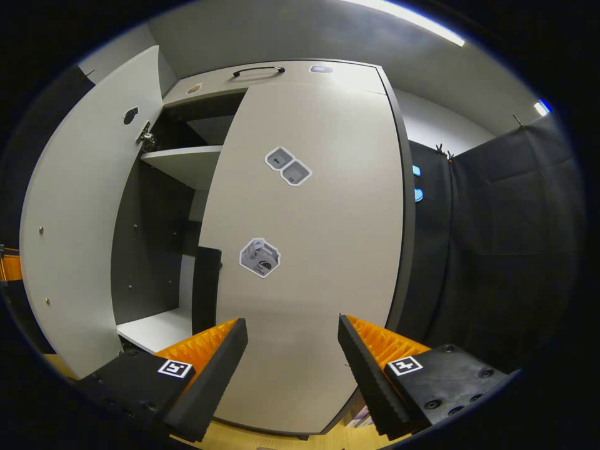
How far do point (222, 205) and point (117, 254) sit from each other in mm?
296

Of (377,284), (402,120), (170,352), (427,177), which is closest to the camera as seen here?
(170,352)

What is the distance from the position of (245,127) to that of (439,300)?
44.28 inches

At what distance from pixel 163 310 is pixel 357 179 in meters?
0.595

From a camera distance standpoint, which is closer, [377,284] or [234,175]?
[377,284]

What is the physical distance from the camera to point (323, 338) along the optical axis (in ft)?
0.637

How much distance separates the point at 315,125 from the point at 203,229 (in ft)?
0.707

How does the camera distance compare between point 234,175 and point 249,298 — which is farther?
point 234,175

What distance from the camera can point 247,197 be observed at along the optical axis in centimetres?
23.1

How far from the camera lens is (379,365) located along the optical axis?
0.227 feet

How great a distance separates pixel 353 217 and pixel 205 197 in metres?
0.471

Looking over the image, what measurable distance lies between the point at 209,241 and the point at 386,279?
0.214 metres

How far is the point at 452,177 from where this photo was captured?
893 millimetres

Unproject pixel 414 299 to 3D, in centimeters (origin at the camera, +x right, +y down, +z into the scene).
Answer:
(55.8, 39.9, 78.4)

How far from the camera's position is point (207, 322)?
0.567 feet

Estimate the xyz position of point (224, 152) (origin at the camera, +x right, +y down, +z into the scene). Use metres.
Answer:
(-0.105, -0.116, 0.249)

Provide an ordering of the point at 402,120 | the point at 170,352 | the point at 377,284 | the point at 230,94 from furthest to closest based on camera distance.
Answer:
the point at 230,94 > the point at 402,120 > the point at 377,284 > the point at 170,352

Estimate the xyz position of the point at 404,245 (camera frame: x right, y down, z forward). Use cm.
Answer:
(11.9, 2.6, 20.5)

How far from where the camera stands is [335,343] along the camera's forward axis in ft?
0.630

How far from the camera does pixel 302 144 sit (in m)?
0.239

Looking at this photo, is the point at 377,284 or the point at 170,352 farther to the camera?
the point at 377,284

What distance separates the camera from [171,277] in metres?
0.463

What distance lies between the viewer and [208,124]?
43.3 cm
